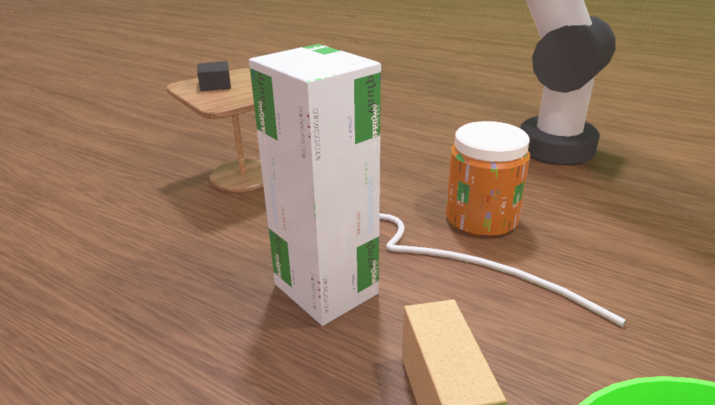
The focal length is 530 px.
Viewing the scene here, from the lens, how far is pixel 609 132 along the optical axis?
0.82 m

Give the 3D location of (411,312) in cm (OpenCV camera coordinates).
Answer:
(4.0, 8.2, 39.4)

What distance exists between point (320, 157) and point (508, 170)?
232 mm

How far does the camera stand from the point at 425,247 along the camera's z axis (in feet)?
1.84

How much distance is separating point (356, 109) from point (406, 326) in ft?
0.55

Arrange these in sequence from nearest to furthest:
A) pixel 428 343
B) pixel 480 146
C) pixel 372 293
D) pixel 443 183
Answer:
pixel 428 343 → pixel 372 293 → pixel 480 146 → pixel 443 183

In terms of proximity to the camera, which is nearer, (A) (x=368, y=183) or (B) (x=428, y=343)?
(B) (x=428, y=343)

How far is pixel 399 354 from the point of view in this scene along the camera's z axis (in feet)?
1.42

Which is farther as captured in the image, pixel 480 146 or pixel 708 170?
pixel 708 170

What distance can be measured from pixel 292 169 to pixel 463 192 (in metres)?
0.22

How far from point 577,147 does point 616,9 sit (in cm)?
118.1

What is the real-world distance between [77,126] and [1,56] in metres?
0.58

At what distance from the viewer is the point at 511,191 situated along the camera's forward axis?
0.55 meters

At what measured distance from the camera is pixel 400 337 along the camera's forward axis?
45.0cm

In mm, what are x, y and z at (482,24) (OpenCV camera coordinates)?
(350, -496, 1478)

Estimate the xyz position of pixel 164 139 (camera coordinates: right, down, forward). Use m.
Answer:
(-0.297, -0.097, 0.817)

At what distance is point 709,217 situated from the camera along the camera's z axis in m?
0.61

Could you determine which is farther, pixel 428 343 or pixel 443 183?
pixel 443 183

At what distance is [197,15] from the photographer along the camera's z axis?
163.9cm

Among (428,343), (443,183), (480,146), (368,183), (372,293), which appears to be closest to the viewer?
(428,343)

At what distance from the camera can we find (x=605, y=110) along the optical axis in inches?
35.51

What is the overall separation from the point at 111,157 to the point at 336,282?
47.9 centimetres

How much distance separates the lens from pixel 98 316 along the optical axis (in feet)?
1.56
